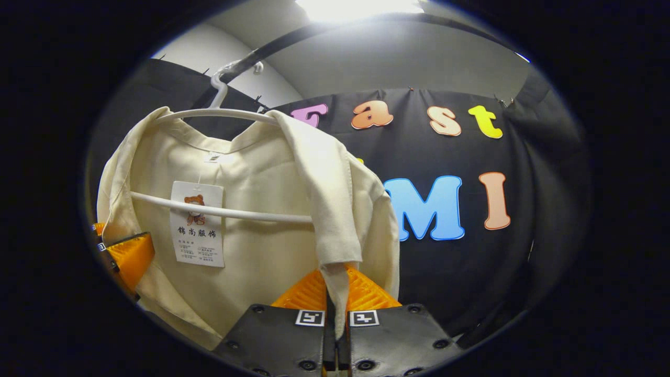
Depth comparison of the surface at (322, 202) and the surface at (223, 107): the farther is the surface at (223, 107).
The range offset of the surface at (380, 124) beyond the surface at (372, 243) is twenty-four inches.
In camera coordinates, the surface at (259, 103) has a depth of forty-three inches.
